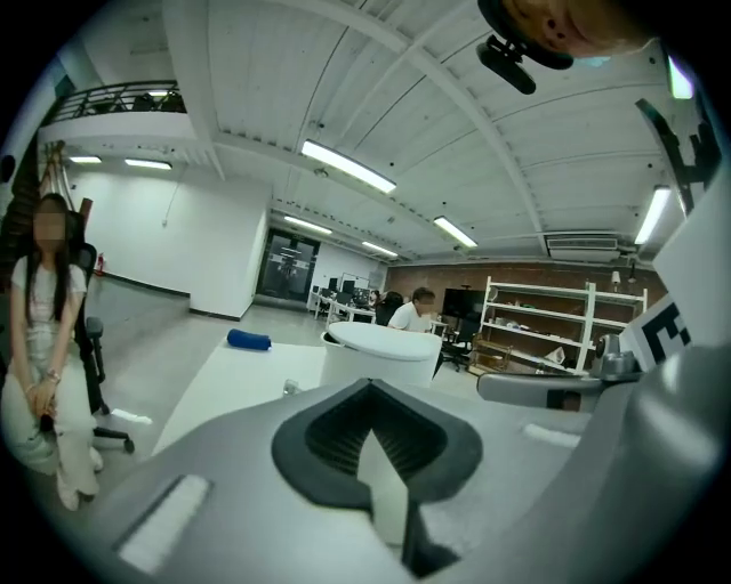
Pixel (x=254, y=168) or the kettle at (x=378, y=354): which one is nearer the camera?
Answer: The kettle at (x=378, y=354).
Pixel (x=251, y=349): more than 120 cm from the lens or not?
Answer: No.
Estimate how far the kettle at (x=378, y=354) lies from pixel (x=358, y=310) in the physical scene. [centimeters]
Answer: Around 296.7 cm.
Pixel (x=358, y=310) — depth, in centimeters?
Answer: Around 310.8 cm.
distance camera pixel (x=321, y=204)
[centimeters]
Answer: Around 361.8 cm.
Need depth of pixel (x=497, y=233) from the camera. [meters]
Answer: Around 2.947 m.
